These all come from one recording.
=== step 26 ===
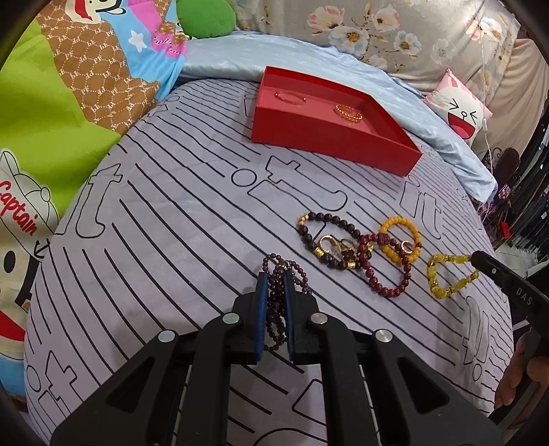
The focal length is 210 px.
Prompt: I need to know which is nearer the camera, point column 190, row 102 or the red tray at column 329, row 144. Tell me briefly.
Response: The red tray at column 329, row 144.

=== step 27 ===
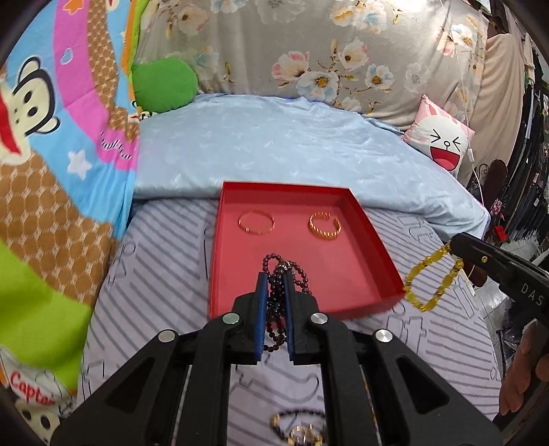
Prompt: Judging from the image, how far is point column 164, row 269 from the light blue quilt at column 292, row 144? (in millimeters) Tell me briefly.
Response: Estimated: 445 millimetres.

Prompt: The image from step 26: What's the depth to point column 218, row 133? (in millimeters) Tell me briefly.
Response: Looks like 242 millimetres.

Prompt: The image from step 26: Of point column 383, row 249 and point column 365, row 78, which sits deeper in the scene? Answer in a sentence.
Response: Point column 365, row 78 is farther.

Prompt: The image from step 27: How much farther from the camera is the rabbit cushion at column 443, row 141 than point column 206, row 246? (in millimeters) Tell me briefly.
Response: About 455 millimetres further away.

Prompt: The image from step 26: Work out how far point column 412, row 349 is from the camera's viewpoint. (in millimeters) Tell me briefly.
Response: Roughly 131 millimetres from the viewpoint.

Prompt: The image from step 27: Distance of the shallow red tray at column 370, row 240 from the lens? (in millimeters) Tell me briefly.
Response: Close to 314 millimetres.

